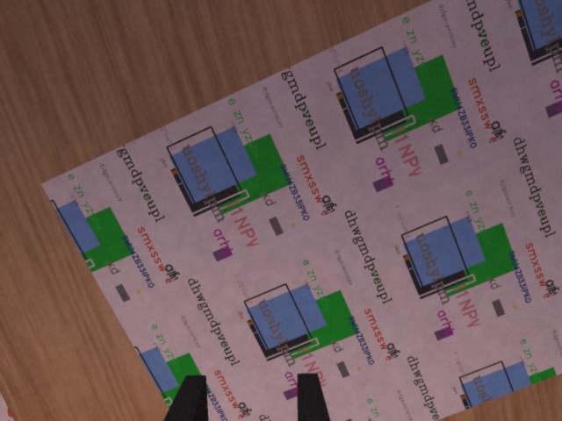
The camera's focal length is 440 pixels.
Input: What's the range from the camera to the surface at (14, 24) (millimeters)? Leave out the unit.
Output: 205
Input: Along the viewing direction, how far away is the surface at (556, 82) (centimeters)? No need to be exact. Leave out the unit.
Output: 21
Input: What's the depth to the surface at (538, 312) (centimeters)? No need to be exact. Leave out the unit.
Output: 23
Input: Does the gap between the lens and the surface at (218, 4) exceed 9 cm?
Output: yes
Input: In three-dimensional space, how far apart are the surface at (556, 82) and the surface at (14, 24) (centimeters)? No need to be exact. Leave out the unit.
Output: 26
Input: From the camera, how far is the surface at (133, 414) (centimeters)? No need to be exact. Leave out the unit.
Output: 25
